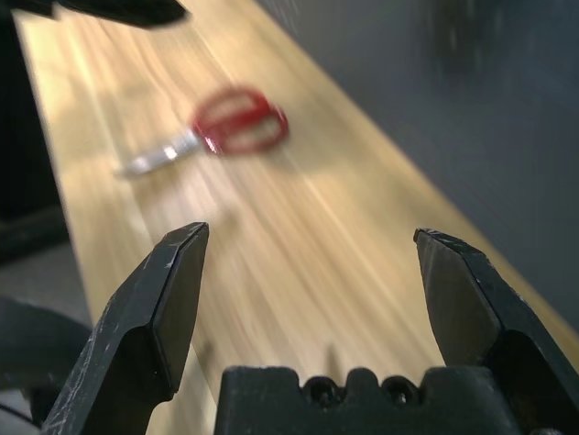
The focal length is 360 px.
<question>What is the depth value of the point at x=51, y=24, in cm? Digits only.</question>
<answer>43.2</answer>
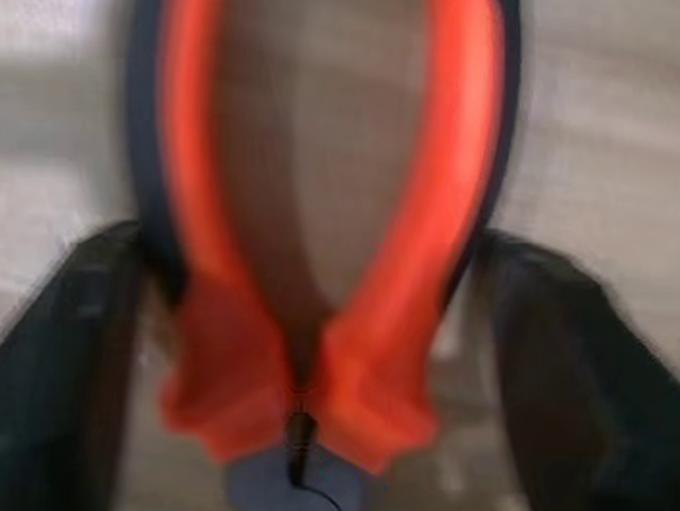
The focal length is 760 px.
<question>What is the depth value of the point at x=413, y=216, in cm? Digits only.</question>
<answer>10.6</answer>
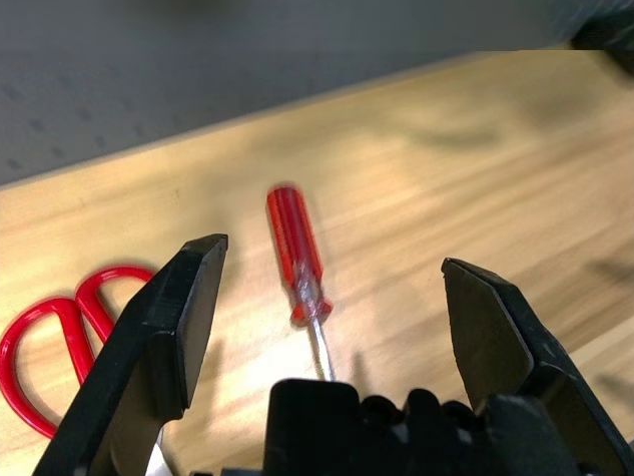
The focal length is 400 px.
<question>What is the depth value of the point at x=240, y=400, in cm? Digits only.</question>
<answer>20.7</answer>
